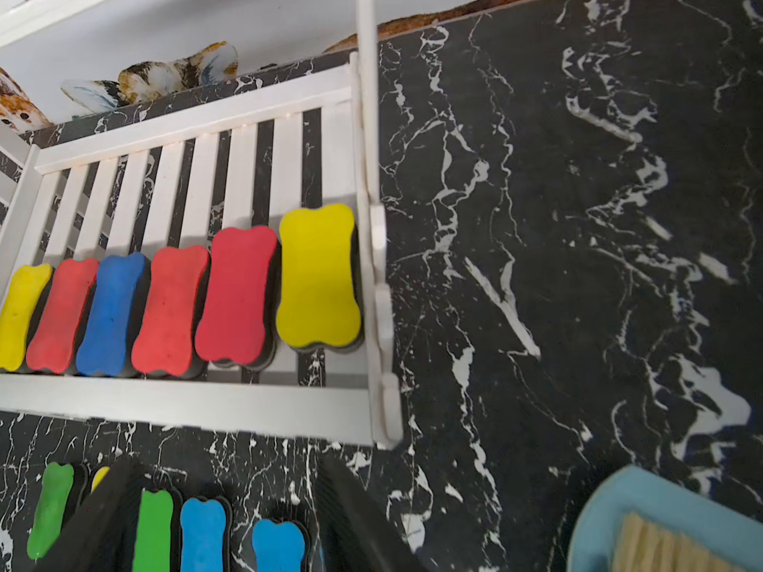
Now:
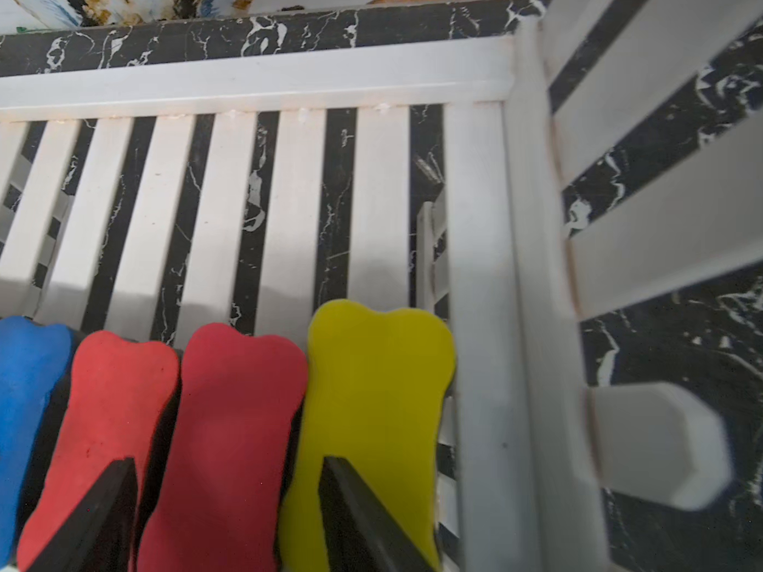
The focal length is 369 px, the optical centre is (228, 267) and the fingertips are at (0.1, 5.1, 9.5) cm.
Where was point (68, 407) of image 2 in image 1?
[150, 286]
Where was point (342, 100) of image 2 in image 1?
[263, 116]
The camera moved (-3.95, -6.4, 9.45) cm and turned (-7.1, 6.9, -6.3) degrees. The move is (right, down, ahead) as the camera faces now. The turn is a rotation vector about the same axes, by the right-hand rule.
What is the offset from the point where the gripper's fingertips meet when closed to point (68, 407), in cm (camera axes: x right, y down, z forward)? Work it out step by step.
In image 1: (150, 286)
Lens distortion: small
Corrected for the turn = (150, 286) rotated by (7.1, -6.9, 6.3) degrees = (103, 229)
Disparity in y = 229 - 407 = -178 px
Pixels from centre = 229 - 267 = -38 px
Depth = (focal length * move down - pixels from centre * move ahead) / disparity = (369 * (-6.4) - (-38) * 9.45) / (-178) = (-2361.6 - (-359.1)) / (-178) = -2002.5 / (-178) = 11.2 cm
Right of the camera: about -4.9 cm
Down from the camera: about 4.0 cm
From the fingertips = (right, down, depth) - fingertips = (-4.9, 4.0, 11.2) - (0.1, 5.1, 9.5) = (-5.0, -1.1, 1.7) cm
Would closing now pinch that exact spot? no
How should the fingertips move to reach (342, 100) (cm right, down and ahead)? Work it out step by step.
In image 1: (263, 116)
Lens distortion: small
Corrected for the turn = (263, 116) rotated by (7.1, -6.9, 6.3) degrees = (239, 63)
Disparity in x = 239 - 342 = -103 px
Pixels from centre = 239 - 228 = 11 px
Depth = (focal length * move right - pixels from centre * move ahead) / disparity = (369 * (-3.95) - 11 * 9.45) / (-103) = (-1457.55 - 103.95) / (-103) = -1561.5 / (-103) = 15.2 cm
Right of the camera: about 4.6 cm
Down from the camera: about -6.4 cm
From the fingertips = (right, down, depth) - fingertips = (4.6, -6.4, 15.2) - (0.1, 5.1, 9.5) = (4.5, -11.5, 5.7) cm
Would closing now pinch that exact spot? no
